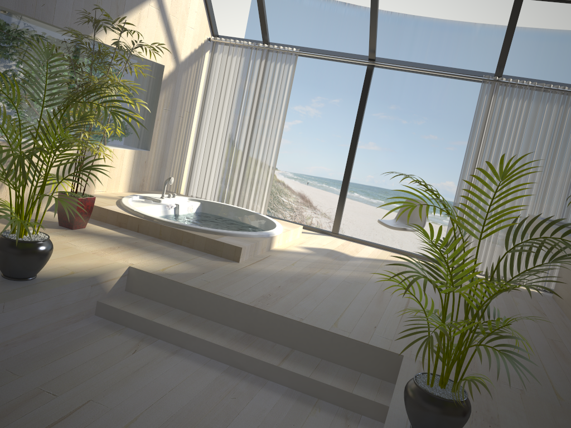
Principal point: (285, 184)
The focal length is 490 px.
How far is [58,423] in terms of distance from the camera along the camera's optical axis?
2.00 meters

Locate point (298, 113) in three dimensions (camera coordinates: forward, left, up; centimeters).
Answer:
(1574, -42, 226)

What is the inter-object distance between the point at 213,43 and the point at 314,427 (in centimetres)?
501

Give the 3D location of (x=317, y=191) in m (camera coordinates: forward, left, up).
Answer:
(16.07, -1.04, -0.25)

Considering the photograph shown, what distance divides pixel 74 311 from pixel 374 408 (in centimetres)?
177

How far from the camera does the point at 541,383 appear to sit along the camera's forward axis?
273 cm

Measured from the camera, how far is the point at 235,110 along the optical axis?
6.13m

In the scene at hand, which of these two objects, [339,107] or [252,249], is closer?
[252,249]

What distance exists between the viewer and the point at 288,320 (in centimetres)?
293

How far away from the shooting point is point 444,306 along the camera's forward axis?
1981mm

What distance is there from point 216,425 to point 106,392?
1.77 feet

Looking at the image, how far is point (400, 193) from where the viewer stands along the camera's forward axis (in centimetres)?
1570

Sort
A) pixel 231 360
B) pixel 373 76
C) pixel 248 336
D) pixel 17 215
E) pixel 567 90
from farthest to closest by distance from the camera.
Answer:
pixel 373 76 > pixel 567 90 > pixel 248 336 > pixel 231 360 > pixel 17 215

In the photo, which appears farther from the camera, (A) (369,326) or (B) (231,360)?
(A) (369,326)

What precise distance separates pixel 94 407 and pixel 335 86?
14.4 meters

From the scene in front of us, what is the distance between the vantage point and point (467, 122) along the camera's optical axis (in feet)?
49.2

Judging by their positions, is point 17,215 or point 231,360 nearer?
point 17,215

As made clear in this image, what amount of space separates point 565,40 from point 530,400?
46.3 ft

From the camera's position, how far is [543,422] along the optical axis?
7.46 ft

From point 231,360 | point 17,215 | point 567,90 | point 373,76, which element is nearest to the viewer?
point 17,215

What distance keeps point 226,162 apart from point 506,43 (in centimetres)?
341

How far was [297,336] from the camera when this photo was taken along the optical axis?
2916 millimetres

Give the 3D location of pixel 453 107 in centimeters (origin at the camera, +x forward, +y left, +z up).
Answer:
(1513, -515, 235)
